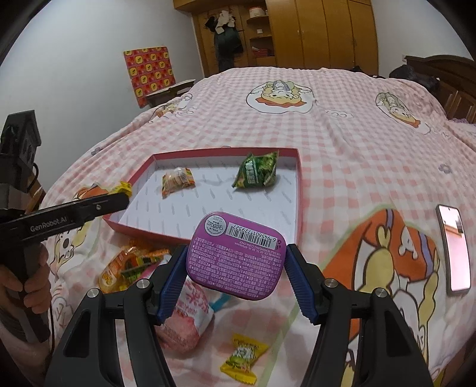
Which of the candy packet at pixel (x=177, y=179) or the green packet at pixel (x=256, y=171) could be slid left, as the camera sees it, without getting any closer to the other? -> the candy packet
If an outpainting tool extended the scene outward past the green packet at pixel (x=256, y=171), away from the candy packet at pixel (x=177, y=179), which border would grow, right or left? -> right
